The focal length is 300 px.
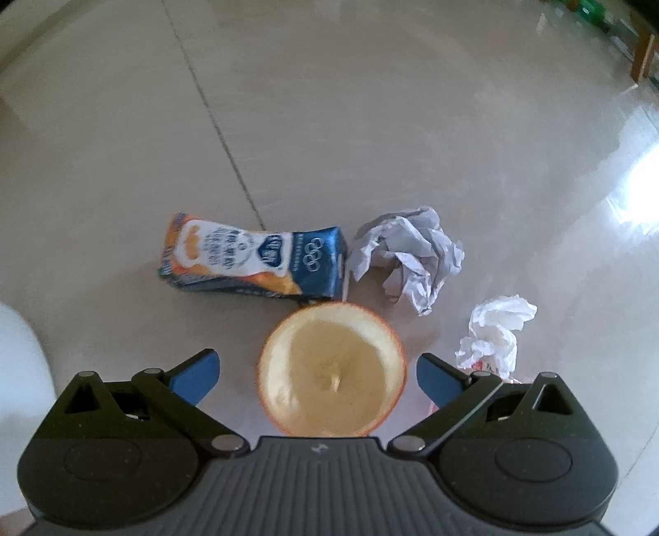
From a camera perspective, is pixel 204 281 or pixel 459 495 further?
pixel 204 281

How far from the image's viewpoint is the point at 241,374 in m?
0.21

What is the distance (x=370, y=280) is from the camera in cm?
22.4

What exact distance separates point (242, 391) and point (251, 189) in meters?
0.17

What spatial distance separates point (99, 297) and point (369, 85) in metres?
0.36

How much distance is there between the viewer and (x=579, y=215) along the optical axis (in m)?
0.24

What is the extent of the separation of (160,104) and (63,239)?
20.2 cm

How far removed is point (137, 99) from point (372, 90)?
0.31 meters

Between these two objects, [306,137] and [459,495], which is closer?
[459,495]

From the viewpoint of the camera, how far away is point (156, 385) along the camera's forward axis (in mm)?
80

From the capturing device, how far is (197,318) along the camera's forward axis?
0.730 ft

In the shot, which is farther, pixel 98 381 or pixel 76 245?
pixel 76 245

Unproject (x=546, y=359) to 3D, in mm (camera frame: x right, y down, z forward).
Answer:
(196, 63, 206)

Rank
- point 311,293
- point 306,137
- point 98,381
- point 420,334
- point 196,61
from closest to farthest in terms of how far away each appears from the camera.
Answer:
1. point 98,381
2. point 311,293
3. point 420,334
4. point 306,137
5. point 196,61

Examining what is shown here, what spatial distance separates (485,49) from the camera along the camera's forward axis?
33.3 cm

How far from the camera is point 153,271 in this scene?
0.773 feet

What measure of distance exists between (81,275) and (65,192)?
134 mm

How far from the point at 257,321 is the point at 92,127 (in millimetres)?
379

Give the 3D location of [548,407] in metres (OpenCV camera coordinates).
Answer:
(0.069, 0.036, 0.068)

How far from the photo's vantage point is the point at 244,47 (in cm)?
32.9

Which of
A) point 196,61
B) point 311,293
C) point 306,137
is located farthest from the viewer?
point 196,61

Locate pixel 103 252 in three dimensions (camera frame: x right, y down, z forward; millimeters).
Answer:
(-207, -33, 242)

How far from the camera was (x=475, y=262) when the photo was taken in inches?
9.10
